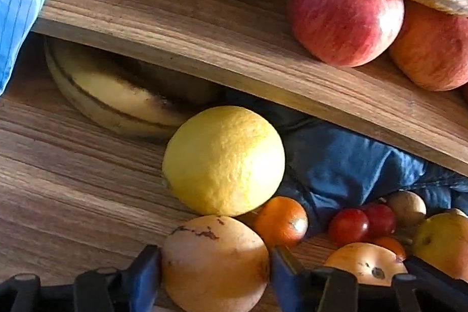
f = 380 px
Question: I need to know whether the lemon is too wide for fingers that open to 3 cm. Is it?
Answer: yep

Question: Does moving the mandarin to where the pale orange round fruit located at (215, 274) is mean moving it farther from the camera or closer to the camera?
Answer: closer

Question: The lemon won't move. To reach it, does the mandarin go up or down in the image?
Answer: up

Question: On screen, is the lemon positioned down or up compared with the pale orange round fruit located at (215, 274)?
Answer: up

